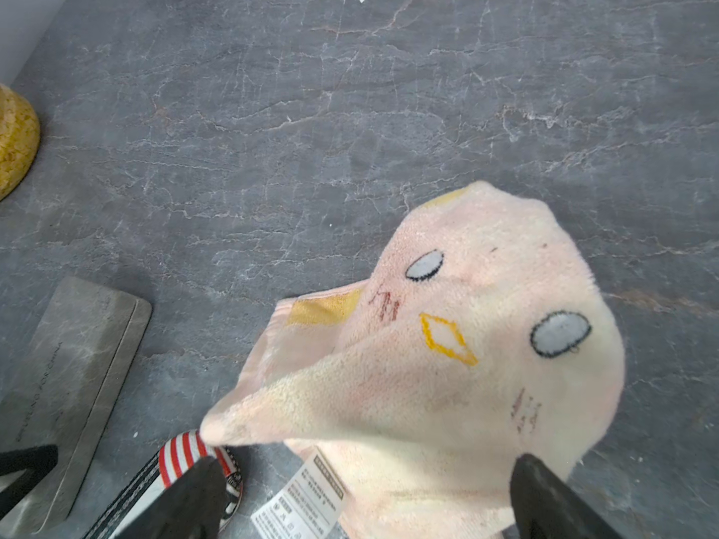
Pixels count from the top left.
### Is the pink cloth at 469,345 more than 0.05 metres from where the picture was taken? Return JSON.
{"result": true}

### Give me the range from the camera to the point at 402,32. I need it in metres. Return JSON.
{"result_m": 0.292}

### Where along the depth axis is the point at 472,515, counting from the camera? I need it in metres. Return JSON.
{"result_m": 0.144}

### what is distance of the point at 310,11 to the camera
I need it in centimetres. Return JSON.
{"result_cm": 33.0}

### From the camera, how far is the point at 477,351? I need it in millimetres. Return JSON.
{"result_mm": 117}

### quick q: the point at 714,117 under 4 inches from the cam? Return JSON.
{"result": false}

